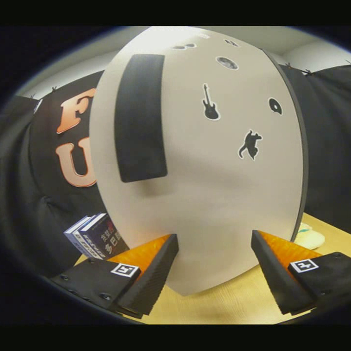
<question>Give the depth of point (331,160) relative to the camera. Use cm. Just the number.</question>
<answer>69</answer>
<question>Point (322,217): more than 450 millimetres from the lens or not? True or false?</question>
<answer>True.</answer>
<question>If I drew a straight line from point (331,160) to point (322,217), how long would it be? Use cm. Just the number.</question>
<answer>49</answer>
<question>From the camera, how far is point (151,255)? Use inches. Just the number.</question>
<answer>4</answer>
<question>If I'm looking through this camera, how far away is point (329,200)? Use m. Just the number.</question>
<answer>0.71</answer>
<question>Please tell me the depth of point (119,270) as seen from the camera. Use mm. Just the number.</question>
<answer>77</answer>
